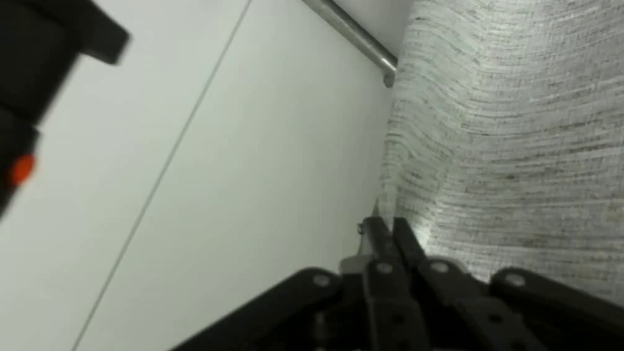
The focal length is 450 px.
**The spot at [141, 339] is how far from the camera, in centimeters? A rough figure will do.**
84 centimeters

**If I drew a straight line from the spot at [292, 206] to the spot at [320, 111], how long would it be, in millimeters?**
246 millimeters

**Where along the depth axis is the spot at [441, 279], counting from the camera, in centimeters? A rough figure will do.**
12 centimeters

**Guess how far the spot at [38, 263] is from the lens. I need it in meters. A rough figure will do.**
0.75 meters

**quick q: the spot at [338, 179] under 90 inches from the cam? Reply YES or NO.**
YES

